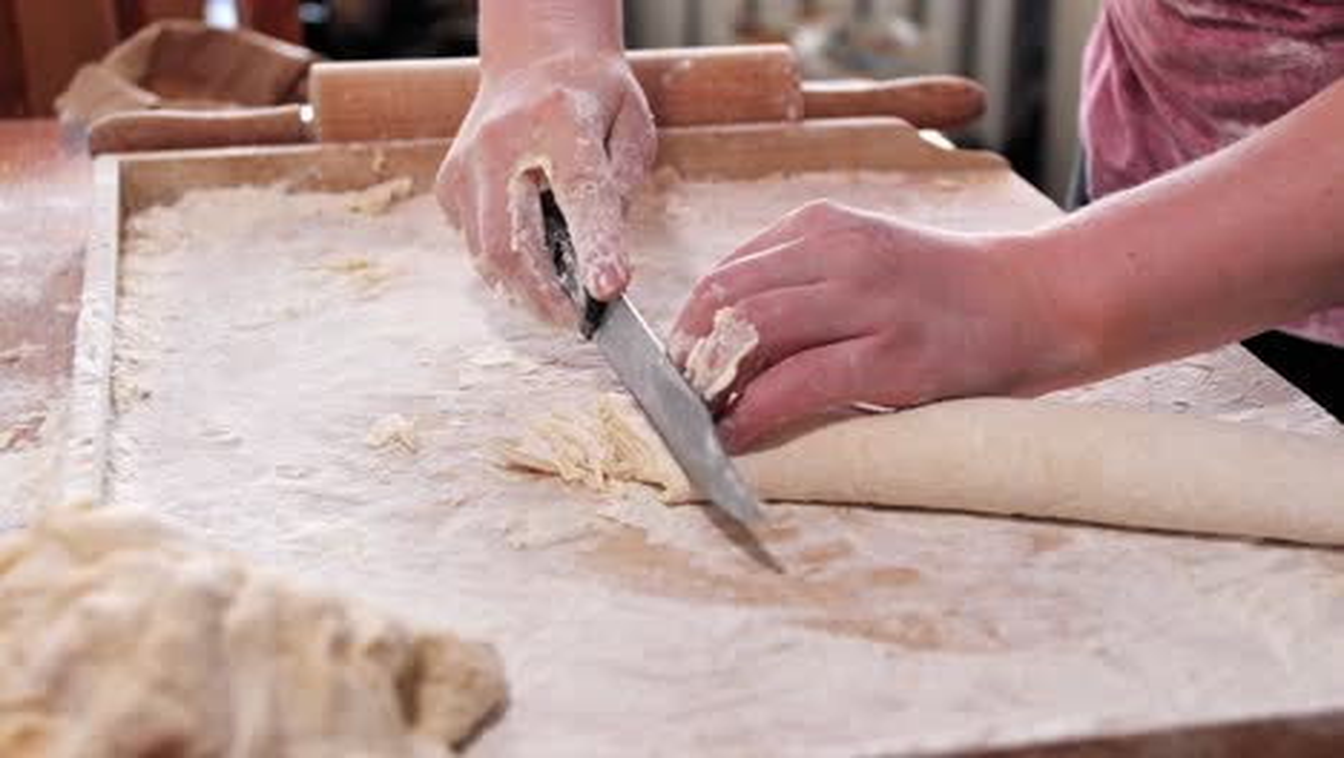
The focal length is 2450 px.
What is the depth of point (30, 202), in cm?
127.2
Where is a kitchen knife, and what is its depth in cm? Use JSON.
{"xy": [653, 380], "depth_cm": 94.3}
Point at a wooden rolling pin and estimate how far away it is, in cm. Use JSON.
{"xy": [452, 99], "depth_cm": 126.8}
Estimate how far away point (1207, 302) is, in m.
0.939
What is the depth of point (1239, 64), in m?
1.116
